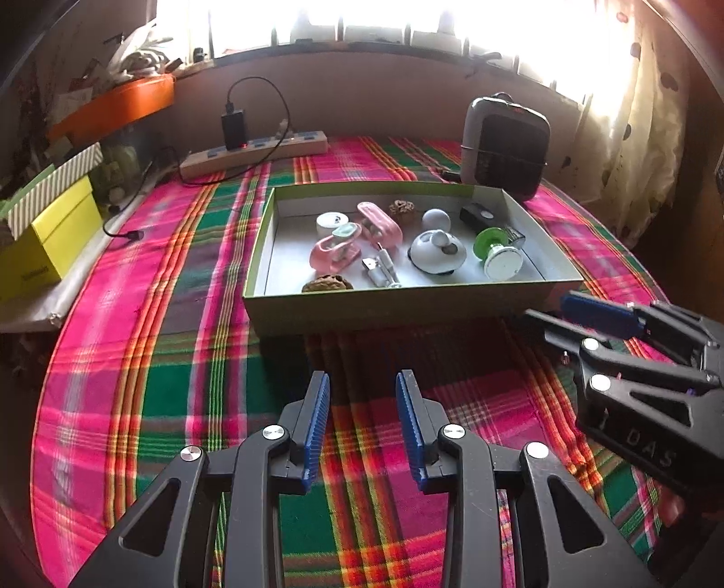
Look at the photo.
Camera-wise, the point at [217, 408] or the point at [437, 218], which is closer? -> the point at [217, 408]
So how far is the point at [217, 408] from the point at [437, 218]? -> 220mm
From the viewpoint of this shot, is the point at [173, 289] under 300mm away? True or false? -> true
